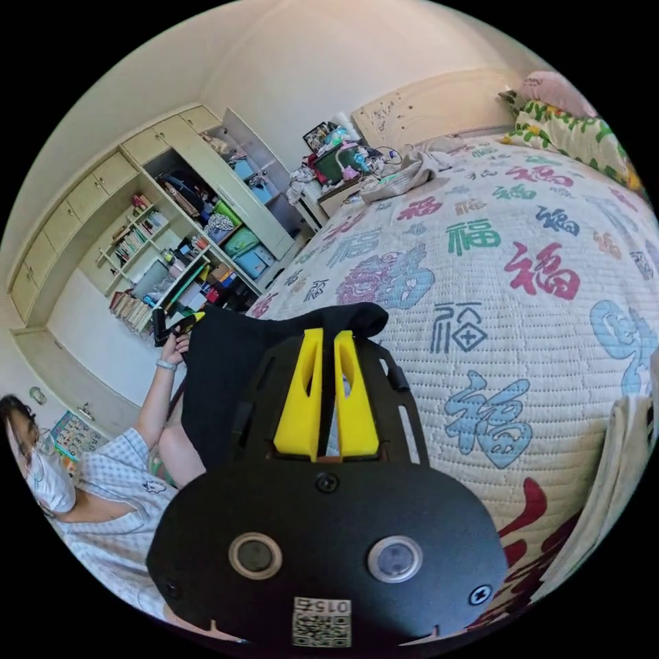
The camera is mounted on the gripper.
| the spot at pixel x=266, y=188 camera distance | 6.9 feet. |
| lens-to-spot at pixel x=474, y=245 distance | 0.8 feet. |
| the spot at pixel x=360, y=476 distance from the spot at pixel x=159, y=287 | 7.9 feet. |
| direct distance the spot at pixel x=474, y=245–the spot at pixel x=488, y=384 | 0.7 feet. |
